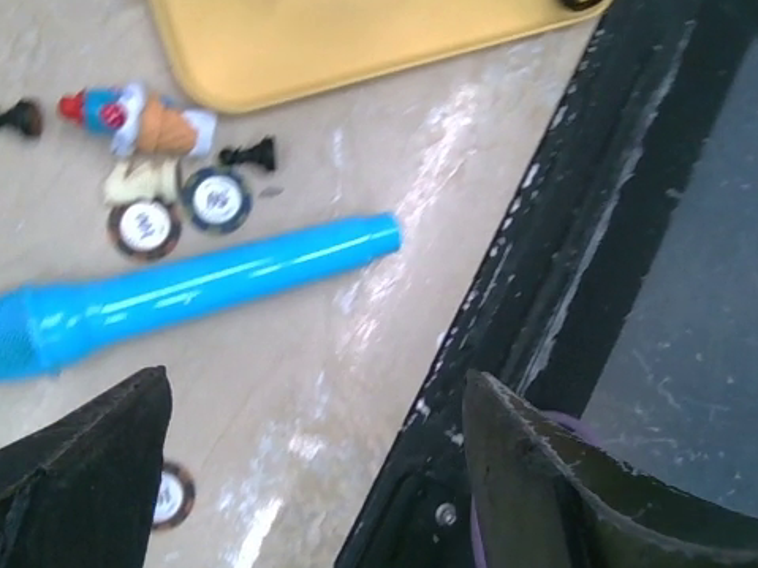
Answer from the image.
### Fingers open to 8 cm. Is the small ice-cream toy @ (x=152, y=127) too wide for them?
no

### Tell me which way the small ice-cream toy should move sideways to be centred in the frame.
right

